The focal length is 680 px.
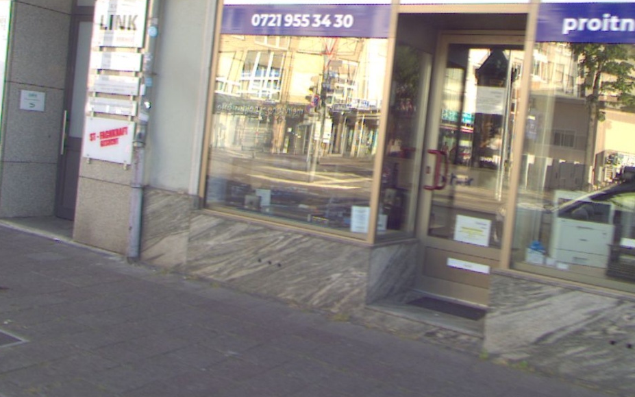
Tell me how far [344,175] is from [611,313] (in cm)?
380

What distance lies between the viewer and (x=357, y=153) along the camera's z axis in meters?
8.51

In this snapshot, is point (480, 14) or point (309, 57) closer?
point (480, 14)

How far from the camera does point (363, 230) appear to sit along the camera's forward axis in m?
5.46

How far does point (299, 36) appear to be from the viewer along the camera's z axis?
5.56m

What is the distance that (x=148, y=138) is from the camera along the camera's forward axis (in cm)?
649

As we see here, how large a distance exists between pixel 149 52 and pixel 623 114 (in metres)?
12.7

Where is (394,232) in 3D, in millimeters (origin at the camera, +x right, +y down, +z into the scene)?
(684, 290, 5941)

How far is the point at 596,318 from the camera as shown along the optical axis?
4.27m

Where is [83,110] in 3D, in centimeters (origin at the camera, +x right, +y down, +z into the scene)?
(-279, -101, 815)

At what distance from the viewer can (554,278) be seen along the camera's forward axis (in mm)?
4512

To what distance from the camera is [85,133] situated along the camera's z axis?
26.5 feet

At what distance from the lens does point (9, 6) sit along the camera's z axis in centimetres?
757

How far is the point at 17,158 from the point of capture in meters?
7.85

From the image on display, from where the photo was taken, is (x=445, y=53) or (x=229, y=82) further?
(x=229, y=82)

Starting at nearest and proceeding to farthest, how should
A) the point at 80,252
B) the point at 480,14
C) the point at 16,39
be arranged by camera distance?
the point at 480,14
the point at 80,252
the point at 16,39

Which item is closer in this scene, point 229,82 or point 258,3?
point 258,3

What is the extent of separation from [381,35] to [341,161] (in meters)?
2.48

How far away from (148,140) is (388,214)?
2442 millimetres

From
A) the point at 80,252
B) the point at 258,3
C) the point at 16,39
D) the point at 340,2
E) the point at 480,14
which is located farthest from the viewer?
the point at 16,39

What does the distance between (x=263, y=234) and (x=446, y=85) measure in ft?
6.51

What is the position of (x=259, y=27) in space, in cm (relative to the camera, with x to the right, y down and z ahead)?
(-50, -141, 577)

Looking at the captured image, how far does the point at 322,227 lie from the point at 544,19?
91.2 inches
